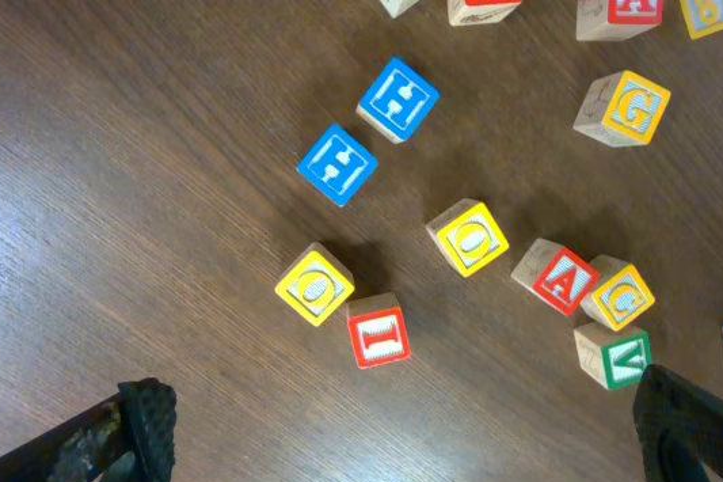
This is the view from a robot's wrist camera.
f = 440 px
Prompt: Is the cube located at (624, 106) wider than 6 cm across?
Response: no

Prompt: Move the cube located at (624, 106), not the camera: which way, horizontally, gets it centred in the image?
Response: left

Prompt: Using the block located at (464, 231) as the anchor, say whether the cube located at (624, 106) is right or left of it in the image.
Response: right

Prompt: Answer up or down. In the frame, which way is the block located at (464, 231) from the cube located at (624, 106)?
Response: down

